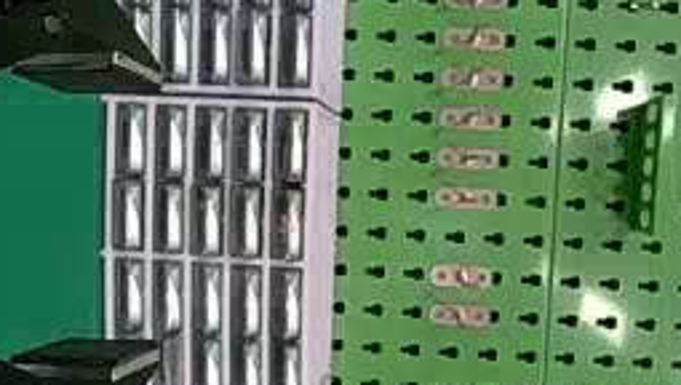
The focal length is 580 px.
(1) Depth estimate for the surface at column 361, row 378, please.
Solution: 0.750 m
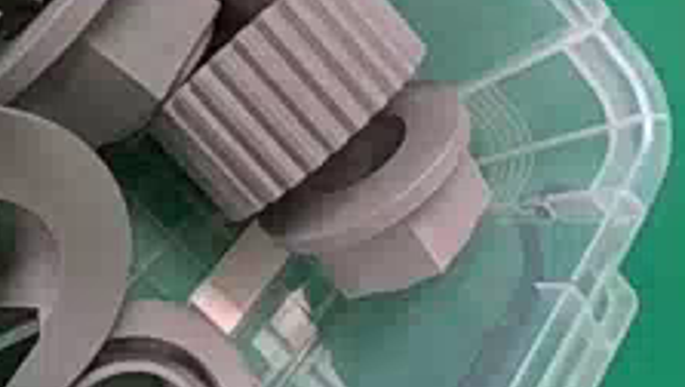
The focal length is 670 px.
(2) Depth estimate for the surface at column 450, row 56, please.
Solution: 0.288 m
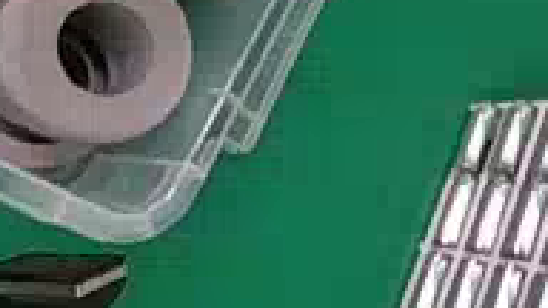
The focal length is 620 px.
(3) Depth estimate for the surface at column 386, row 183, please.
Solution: 0.581 m
